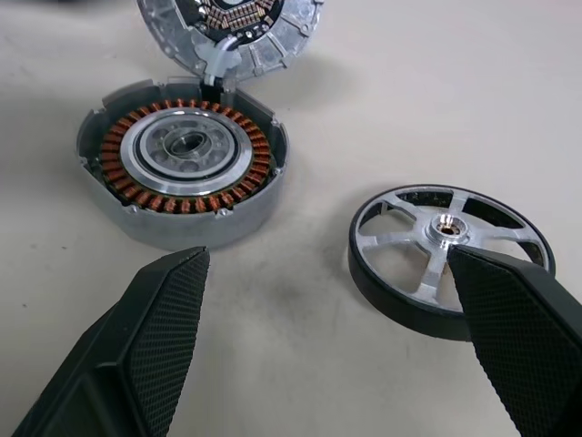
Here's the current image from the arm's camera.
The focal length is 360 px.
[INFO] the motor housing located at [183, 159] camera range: 16.1 cm
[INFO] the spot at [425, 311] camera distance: 13.0 cm
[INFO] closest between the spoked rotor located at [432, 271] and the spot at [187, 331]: the spot at [187, 331]
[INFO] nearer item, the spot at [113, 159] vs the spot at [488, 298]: the spot at [488, 298]
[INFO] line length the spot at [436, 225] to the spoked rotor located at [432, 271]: 2.3 cm
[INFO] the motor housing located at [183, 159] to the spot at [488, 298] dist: 13.0 cm
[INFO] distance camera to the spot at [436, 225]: 15.5 cm
